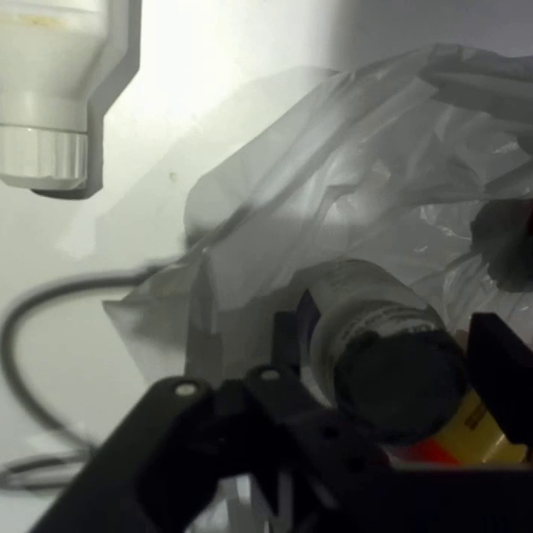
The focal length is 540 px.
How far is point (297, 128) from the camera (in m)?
0.223
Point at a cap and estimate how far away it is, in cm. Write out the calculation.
Position in the image: (40, 156)
Endpoints: (36, 189), (41, 128)
Apparent size = √((41 - 36)² + (189 - 128)²) = 61 px
Real size ≈ 2.1 cm
Distance from the camera = focal length × real size / apparent size = 540 × 2.1 / 61 = 18.6 cm
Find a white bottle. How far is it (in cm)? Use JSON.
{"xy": [44, 47], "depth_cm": 17.6}
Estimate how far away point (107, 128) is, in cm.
21.7
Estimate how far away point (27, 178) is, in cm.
18.7
